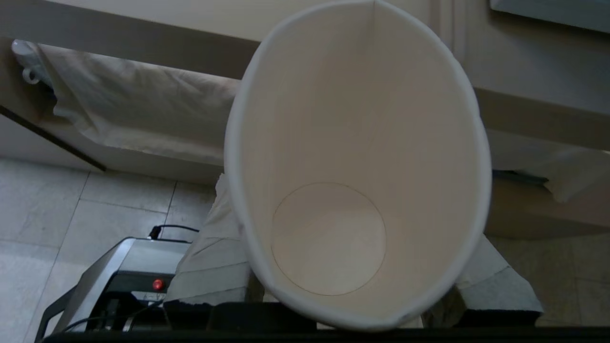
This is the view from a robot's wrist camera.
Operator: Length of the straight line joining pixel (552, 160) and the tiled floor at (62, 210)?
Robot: Roughly 154 cm.
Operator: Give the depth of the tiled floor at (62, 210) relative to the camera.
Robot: Roughly 113 cm.
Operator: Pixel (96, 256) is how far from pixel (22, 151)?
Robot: Roughly 42 cm.
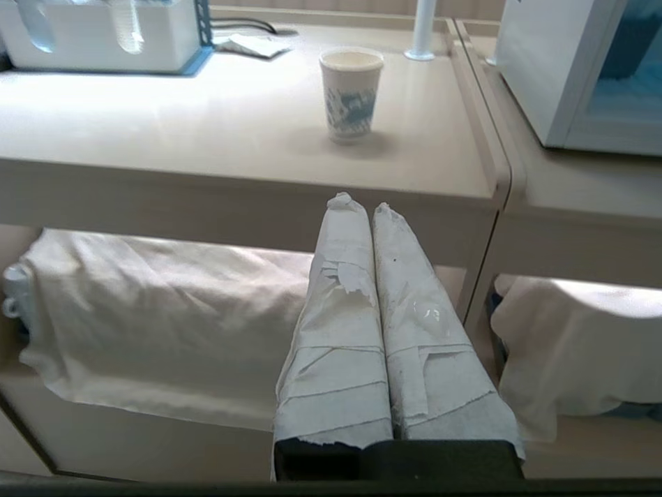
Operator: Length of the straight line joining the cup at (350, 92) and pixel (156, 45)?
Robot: Roughly 39 cm.
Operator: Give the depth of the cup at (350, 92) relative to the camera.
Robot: Roughly 51 cm.
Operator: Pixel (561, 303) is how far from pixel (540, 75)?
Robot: Roughly 37 cm.
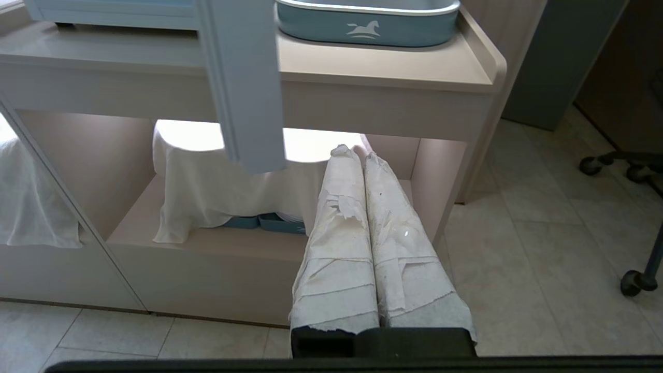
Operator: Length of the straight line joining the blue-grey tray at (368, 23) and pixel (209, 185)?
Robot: Roughly 51 cm.
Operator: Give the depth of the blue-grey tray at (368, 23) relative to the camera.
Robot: Roughly 57 cm.
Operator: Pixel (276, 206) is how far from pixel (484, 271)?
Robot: Roughly 91 cm.
